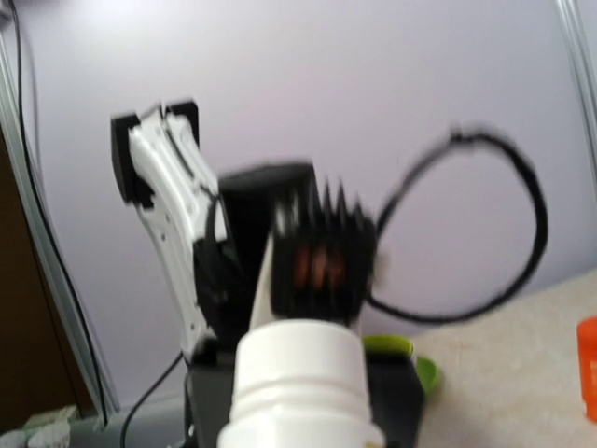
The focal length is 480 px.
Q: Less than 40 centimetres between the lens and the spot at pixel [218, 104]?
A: no
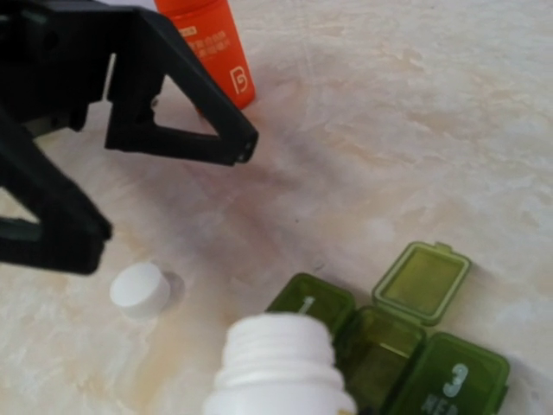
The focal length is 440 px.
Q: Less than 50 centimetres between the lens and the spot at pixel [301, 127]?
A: yes
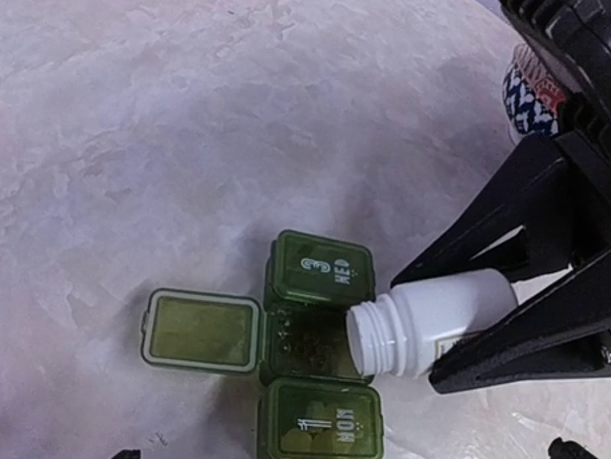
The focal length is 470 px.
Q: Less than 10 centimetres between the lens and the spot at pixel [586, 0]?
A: yes
